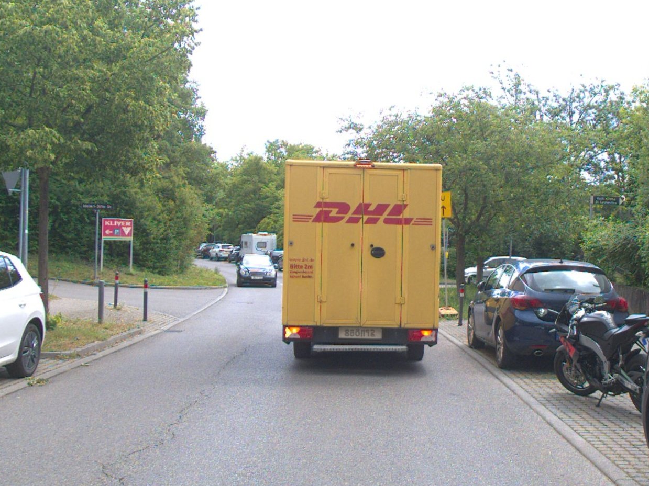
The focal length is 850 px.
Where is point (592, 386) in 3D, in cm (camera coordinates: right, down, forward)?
(300, 153, 925)

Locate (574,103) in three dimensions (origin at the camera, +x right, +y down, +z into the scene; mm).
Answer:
(14590, -7764, 48578)

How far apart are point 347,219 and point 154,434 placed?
173 inches

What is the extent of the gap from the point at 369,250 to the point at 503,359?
7.95ft

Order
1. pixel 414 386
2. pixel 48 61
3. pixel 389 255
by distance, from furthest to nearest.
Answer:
pixel 48 61 → pixel 389 255 → pixel 414 386

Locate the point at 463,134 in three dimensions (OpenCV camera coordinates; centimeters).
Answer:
(407, -303, 2463)

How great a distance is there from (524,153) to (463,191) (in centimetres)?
202

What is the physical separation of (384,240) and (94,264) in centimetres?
2563

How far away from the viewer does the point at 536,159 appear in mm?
24242

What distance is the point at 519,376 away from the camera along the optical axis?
34.6ft

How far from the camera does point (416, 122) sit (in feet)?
76.5

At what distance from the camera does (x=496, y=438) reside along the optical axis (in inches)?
280

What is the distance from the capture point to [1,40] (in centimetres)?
1274

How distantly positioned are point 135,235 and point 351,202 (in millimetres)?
25933

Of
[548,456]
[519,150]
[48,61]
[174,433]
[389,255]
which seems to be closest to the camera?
[548,456]

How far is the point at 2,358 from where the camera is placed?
9441mm

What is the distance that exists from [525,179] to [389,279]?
13.5 meters

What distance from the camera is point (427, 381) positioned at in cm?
1054

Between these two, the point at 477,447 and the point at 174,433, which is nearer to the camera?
the point at 477,447

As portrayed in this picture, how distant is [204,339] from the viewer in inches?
619

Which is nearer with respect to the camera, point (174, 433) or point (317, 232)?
point (174, 433)

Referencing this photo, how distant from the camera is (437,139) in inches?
934
